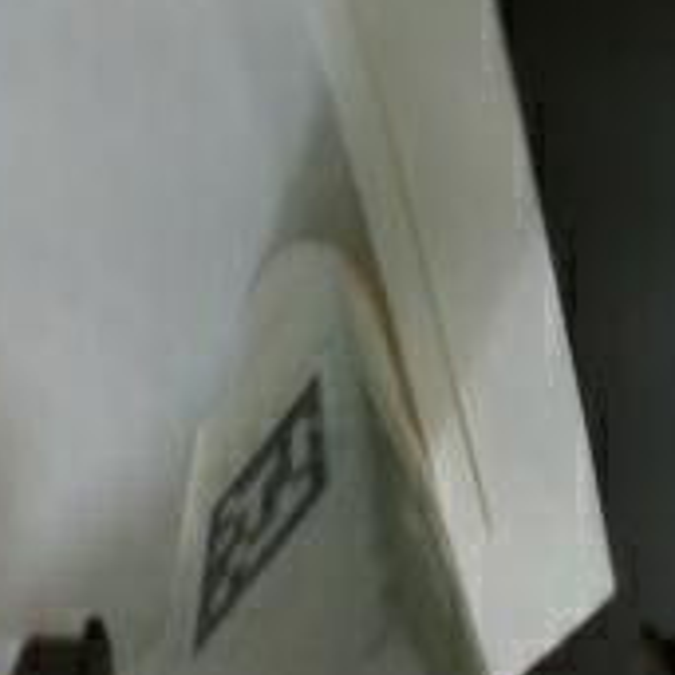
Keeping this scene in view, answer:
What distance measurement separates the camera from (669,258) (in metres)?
0.147

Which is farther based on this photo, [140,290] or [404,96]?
[140,290]

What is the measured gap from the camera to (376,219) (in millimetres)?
112

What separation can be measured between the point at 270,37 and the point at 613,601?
4.61 inches

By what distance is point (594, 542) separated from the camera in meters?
0.128

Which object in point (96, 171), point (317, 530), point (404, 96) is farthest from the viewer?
point (96, 171)

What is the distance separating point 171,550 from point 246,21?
0.233 feet

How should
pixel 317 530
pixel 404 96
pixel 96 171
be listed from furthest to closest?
pixel 96 171 > pixel 404 96 > pixel 317 530

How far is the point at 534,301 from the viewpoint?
118 millimetres

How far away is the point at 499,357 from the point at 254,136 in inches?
2.23

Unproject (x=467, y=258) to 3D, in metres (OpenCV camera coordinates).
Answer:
(0.024, -0.008, 0.115)

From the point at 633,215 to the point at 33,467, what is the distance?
140 mm

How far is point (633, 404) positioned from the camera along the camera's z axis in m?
0.153

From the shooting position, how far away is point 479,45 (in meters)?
0.109

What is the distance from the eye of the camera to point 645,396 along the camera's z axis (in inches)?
6.00

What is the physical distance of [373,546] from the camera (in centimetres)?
5.8

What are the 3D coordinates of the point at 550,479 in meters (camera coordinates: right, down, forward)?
(0.042, 0.016, 0.124)

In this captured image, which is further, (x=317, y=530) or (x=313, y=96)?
(x=313, y=96)

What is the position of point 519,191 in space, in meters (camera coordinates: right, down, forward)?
(0.033, -0.015, 0.114)

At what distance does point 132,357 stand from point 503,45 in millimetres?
86

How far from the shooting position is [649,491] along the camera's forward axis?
0.157m

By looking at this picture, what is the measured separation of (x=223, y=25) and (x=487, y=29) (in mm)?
53

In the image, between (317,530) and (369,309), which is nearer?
(317,530)
